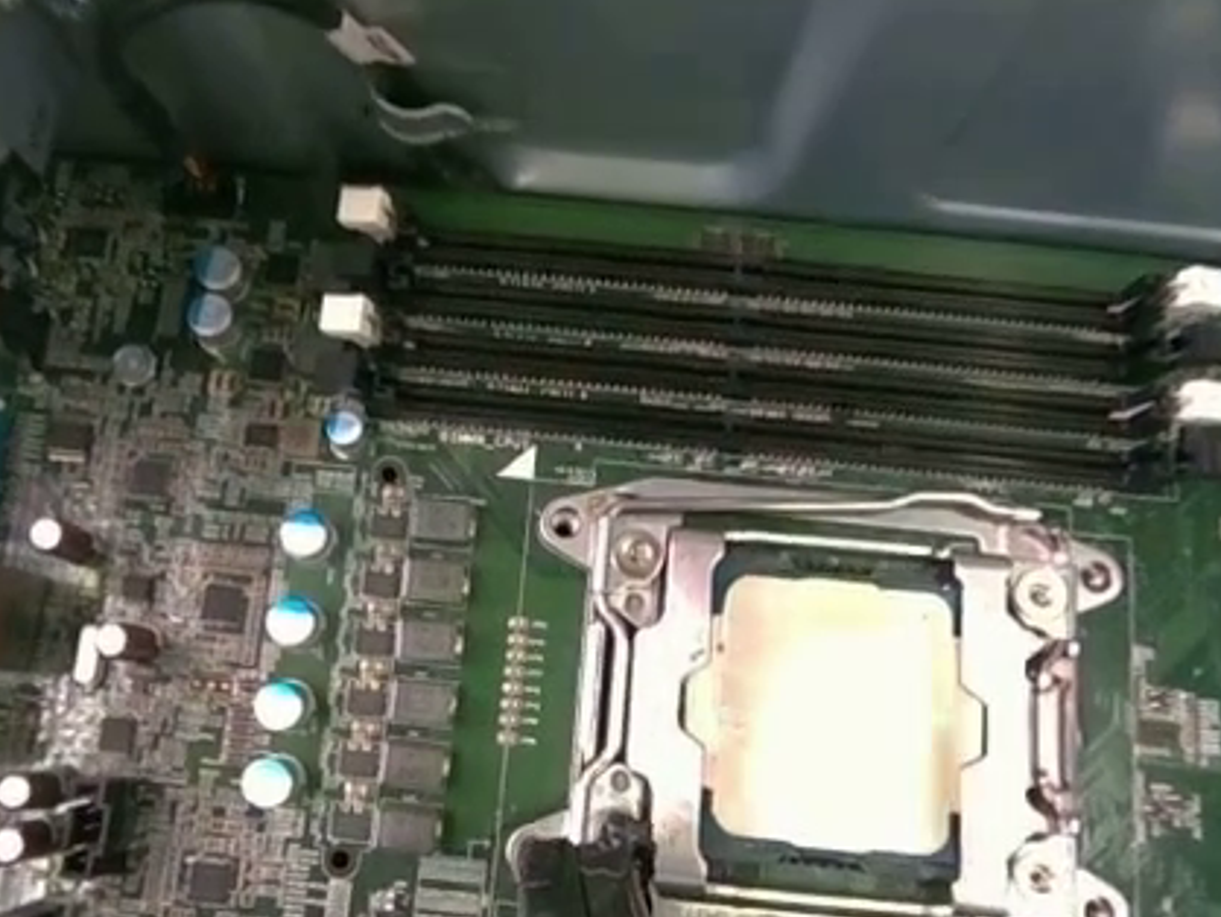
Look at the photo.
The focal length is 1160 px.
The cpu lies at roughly 193 millimetres from the camera.
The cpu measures 47 millimetres across.
